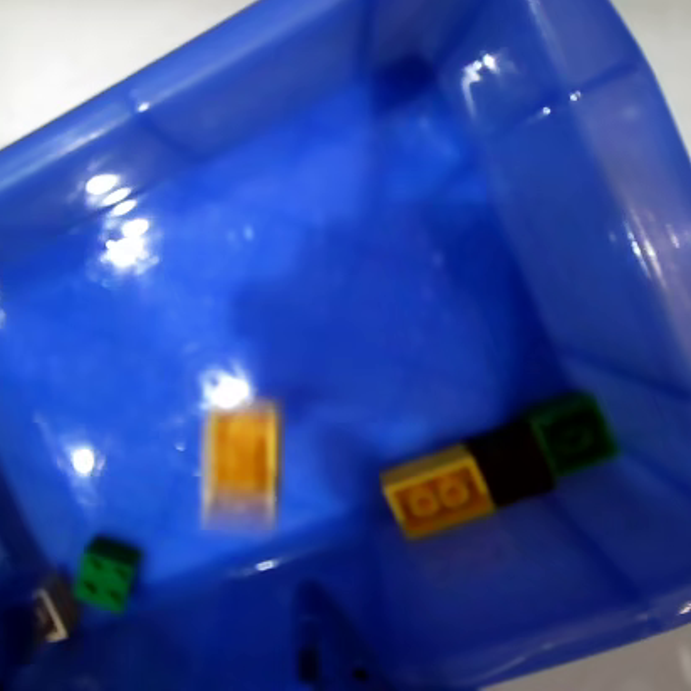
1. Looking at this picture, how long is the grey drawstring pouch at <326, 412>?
no grey drawstring pouch in this image
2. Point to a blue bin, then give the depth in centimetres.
<641, 255>, 11.1 cm
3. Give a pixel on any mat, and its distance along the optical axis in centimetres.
not in the image
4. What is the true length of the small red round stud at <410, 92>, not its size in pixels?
no small red round stud visible
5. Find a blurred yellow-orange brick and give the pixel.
<240, 463>
